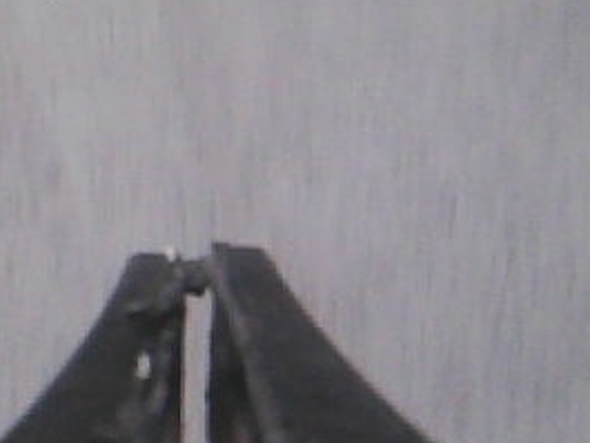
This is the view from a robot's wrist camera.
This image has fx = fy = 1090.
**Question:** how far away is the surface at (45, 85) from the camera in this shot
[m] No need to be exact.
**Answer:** It's about 0.36 m away.

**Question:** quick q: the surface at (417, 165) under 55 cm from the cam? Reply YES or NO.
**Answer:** YES.

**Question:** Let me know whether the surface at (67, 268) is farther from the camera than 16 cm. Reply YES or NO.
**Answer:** YES.

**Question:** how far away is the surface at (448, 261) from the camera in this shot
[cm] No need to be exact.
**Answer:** It's about 27 cm away.

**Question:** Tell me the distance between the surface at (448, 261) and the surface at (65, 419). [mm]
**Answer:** 194 mm

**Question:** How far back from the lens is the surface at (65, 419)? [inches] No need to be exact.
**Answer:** The surface at (65, 419) sits about 3 in away.

